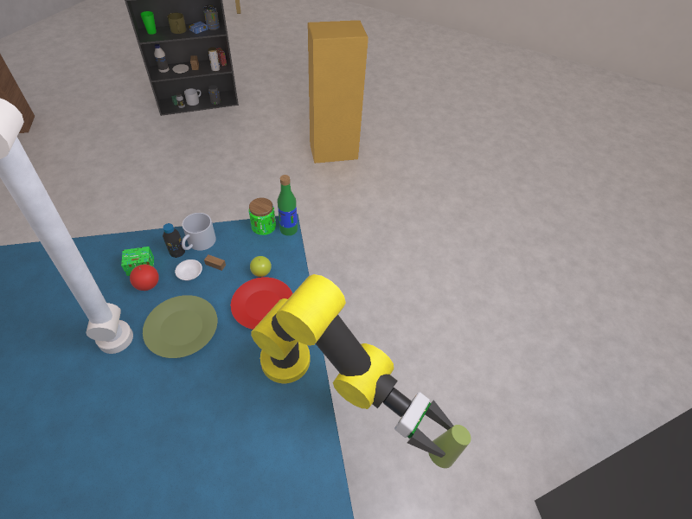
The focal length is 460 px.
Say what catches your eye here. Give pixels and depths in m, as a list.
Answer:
- bowl (189,270): 1.441 m
- plate (257,299): 1.383 m
- box (136,259): 1.394 m

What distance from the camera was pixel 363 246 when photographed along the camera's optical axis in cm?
236.5

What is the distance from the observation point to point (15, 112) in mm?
758

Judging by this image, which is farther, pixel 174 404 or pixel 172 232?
pixel 172 232

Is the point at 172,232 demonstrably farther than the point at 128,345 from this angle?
Yes

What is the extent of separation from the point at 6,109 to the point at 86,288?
447 mm

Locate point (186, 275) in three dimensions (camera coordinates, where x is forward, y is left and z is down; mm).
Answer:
(1428, 498, 50)

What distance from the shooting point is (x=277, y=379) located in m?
1.20

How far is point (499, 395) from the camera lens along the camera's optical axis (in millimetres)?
1892

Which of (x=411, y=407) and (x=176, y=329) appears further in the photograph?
(x=176, y=329)

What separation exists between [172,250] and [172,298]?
0.571 feet

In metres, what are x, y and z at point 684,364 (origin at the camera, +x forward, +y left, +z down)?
(2.022, -1.497, 0.465)

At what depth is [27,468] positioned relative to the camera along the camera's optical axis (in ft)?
3.50

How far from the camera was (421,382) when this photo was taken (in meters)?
1.91

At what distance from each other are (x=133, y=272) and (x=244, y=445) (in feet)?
1.98

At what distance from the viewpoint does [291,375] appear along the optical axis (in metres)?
1.20

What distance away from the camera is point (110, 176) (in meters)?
2.61

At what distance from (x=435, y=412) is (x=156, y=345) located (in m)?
0.77
